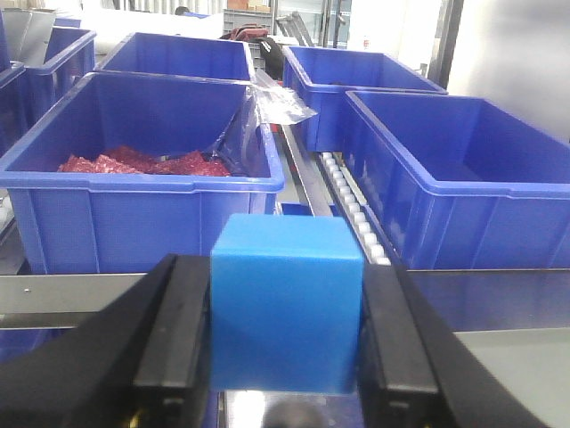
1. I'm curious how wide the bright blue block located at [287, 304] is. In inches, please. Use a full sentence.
The real-world width of the bright blue block located at [287, 304] is close to 1.3 inches.
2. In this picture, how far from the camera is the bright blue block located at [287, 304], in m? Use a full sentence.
From where the picture was taken, the bright blue block located at [287, 304] is about 0.098 metres away.
